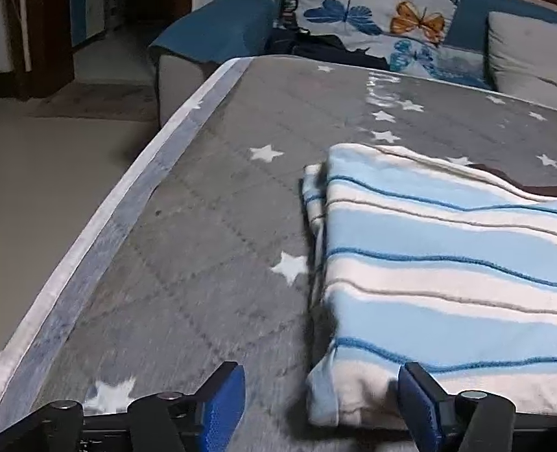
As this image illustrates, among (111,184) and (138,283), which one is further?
(111,184)

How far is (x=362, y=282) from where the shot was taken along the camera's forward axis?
0.701 ft

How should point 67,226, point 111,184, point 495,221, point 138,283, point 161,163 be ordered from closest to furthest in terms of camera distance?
point 138,283
point 495,221
point 161,163
point 67,226
point 111,184

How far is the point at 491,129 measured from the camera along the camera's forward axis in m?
0.446

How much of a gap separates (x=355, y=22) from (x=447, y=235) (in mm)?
1521

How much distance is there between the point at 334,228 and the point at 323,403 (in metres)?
0.101

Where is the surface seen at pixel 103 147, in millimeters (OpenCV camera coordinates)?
(-684, -312, 1800)

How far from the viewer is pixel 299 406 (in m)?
0.186

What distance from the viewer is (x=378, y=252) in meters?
0.232

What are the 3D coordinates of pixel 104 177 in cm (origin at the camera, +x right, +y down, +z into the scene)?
(-60.9, -17.5, 161.8)

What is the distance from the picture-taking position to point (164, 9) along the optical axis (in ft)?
10.897

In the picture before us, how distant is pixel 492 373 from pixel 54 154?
187.5 centimetres

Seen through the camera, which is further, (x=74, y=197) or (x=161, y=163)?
(x=74, y=197)

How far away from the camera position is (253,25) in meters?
1.382

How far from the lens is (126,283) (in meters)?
0.238

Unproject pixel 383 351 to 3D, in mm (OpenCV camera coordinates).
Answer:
(40, 48, 180)

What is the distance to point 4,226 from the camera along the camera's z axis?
1.378 metres

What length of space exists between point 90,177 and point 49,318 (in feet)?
5.010

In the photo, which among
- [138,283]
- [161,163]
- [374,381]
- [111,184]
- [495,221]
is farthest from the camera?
[111,184]

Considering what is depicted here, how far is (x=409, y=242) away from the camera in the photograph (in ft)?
0.788

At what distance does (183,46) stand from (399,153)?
40.84 inches

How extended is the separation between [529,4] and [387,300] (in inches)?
75.39

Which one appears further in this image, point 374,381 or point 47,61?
point 47,61
